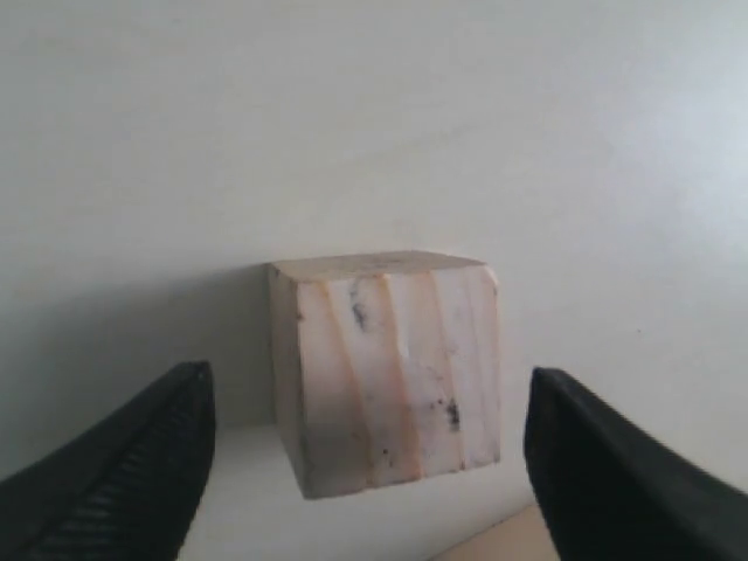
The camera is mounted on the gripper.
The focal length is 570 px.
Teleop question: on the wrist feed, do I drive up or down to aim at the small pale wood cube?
Move up in the image.

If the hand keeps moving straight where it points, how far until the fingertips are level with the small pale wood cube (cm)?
0.9 cm along the approach axis.

